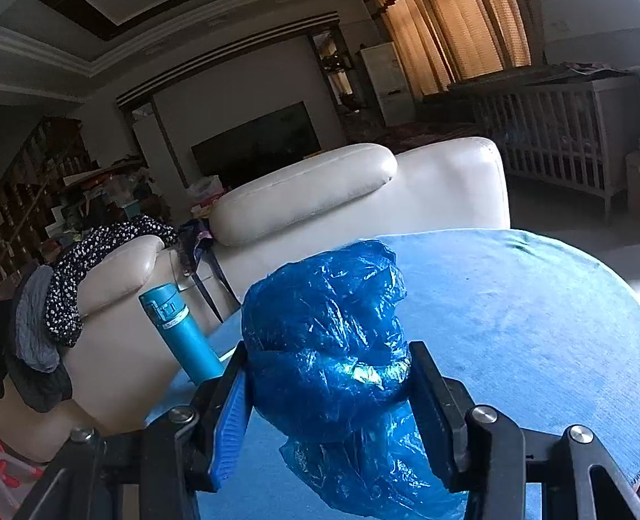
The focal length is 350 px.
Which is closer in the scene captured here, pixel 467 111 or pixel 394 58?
pixel 467 111

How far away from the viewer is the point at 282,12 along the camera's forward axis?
3955 mm

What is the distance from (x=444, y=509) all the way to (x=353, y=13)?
5.542 metres

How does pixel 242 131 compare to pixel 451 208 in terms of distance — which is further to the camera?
pixel 242 131

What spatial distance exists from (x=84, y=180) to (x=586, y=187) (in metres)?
4.404

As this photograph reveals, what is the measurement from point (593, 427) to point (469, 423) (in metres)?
0.362

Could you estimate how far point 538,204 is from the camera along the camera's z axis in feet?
6.692

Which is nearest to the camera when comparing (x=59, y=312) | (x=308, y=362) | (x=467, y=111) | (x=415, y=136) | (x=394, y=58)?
(x=308, y=362)

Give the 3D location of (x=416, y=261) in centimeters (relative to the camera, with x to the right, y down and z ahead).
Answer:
(22.3, 0.2, 77.8)

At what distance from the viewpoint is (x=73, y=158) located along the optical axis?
11.256 feet

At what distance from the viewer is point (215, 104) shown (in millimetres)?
4298

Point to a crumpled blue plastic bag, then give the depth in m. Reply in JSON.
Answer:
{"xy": [329, 325], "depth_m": 0.112}

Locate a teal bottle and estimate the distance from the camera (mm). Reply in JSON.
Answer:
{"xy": [181, 333], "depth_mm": 533}

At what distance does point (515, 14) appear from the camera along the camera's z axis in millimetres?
2020

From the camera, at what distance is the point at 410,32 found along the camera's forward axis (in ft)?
11.788

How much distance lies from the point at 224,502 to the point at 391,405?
407mm

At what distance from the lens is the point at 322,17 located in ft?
13.339

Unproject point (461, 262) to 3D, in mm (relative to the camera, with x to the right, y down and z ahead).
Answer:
(304, 4, 701)

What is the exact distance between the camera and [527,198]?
2.198 m

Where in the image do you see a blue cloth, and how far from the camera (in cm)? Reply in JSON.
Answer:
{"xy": [525, 325], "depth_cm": 46.6}
